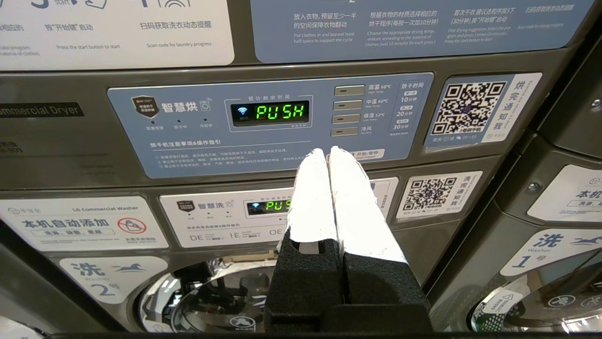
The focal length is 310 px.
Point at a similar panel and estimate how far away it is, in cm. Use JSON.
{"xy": [264, 122], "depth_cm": 28.6}
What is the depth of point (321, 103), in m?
0.278
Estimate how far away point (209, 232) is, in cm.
39.5
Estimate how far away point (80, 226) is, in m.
0.370
